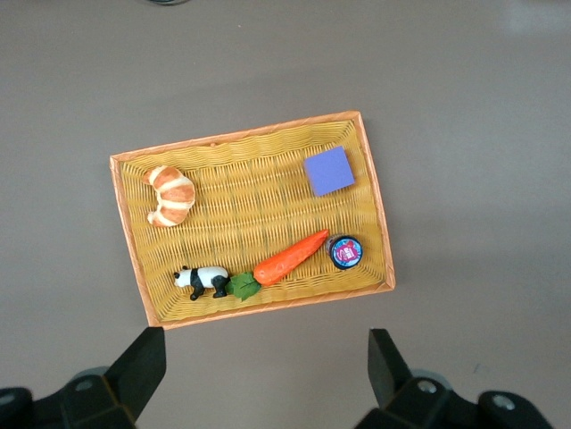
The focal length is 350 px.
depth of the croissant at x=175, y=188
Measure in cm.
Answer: About 54.2 cm.
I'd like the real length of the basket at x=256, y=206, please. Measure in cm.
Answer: About 39.6 cm.
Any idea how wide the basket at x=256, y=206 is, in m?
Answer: I'd estimate 0.279 m.
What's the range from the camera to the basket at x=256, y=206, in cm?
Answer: The basket at x=256, y=206 sits about 58.9 cm away.
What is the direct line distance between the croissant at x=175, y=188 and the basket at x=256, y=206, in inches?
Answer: Best guess: 5.3 in.
